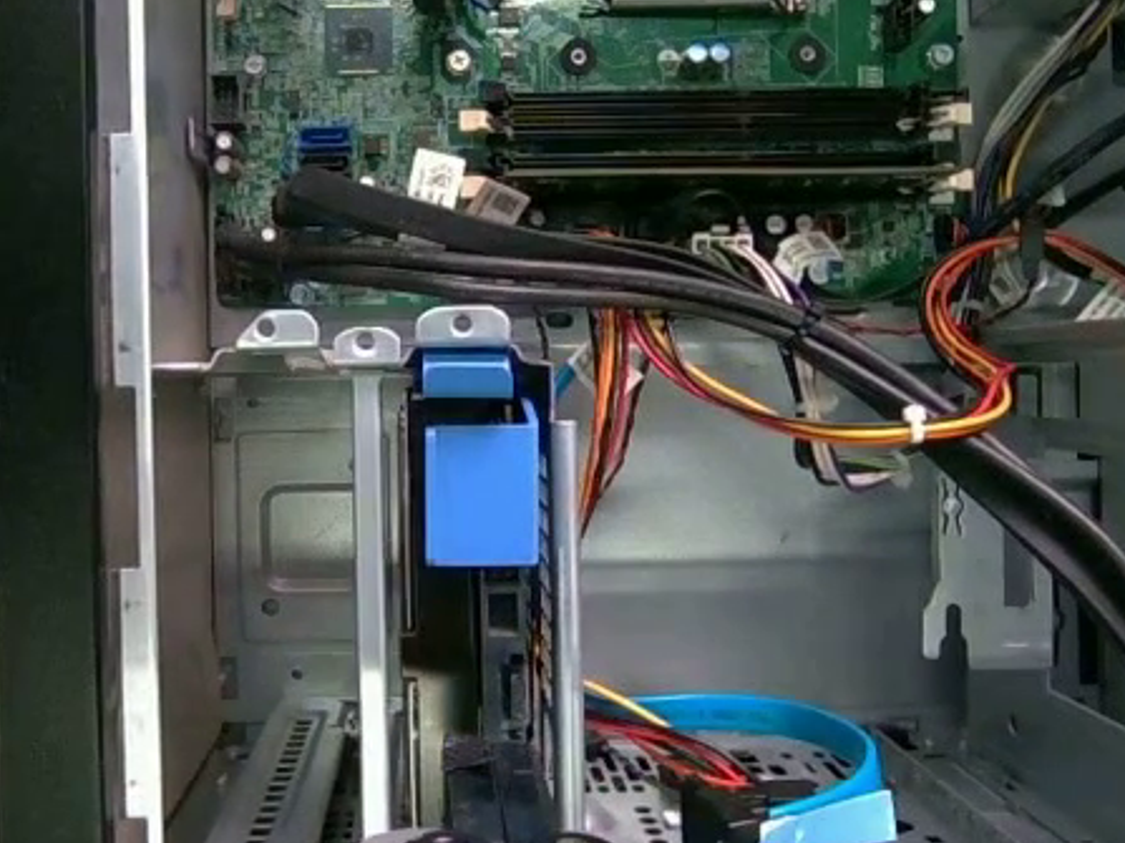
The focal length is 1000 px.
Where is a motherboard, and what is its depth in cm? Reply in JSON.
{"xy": [620, 1], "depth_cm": 31.7}
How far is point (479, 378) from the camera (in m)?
0.178
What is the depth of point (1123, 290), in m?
0.282
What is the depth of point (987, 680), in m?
0.313
